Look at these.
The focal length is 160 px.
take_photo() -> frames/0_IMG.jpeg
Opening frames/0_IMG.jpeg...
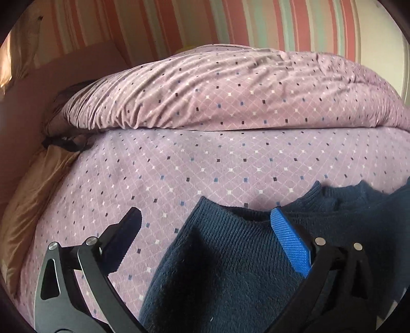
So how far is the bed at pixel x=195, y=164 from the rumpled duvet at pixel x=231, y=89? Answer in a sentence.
A string stretched from the bed at pixel x=195, y=164 to the rumpled duvet at pixel x=231, y=89 would measure 18.9 cm.
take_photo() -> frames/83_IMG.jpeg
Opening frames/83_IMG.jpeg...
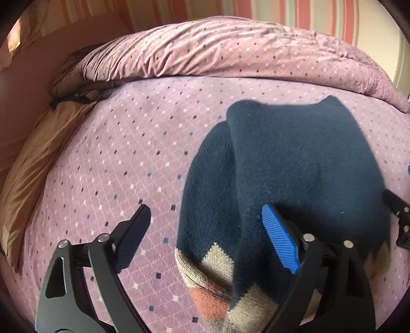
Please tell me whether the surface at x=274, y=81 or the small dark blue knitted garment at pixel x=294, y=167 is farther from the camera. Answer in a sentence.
Of the surface at x=274, y=81 and the small dark blue knitted garment at pixel x=294, y=167, the one farther from the camera is the surface at x=274, y=81.
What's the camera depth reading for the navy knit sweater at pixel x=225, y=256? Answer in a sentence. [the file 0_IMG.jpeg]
The distance from the camera to the navy knit sweater at pixel x=225, y=256 comes out to 17.3 cm.
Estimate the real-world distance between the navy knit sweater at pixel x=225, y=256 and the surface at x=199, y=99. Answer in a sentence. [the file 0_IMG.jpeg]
The 3D distance between the navy knit sweater at pixel x=225, y=256 and the surface at x=199, y=99 comes to 32.3 cm.
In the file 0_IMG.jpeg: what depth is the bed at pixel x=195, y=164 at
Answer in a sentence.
The distance between the lens and the bed at pixel x=195, y=164 is 32.2 cm.
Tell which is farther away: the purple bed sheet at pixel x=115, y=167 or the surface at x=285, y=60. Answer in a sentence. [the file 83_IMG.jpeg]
Of the purple bed sheet at pixel x=115, y=167 and the surface at x=285, y=60, the one farther from the camera is the surface at x=285, y=60.
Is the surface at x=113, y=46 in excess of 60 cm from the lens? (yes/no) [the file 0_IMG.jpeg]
Yes
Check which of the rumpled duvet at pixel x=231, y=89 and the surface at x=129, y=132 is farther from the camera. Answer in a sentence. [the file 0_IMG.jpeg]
Comparing how far the rumpled duvet at pixel x=231, y=89 and the surface at x=129, y=132 are from the camera, the farther is the surface at x=129, y=132.
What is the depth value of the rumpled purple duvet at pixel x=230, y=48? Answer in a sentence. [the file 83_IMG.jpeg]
The depth of the rumpled purple duvet at pixel x=230, y=48 is 36.7 cm.
